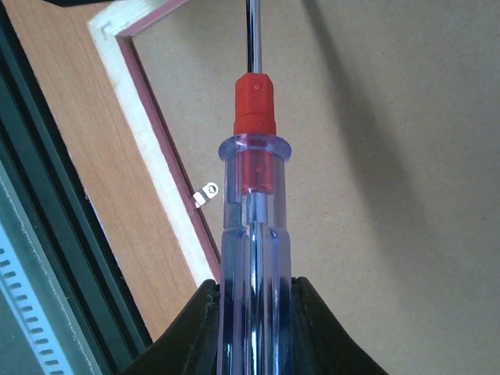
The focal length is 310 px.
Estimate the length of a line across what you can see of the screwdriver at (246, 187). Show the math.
True size ≈ 1.8 cm
Opposite edges: (224, 187), (284, 187)
Size in pixels = 284 - 224 = 60 px
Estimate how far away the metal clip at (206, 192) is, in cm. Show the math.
True size ≈ 1.6 cm
Opposite edges: (195, 201), (216, 186)
Size in pixels = √((216 - 195)² + (201 - 186)²) = 26 px
Distance = focal length · true size / size in pixels = 310 · 1.6 / 26 = 19.1 cm
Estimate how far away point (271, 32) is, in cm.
15.7
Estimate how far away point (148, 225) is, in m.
0.214
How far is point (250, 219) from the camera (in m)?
0.086
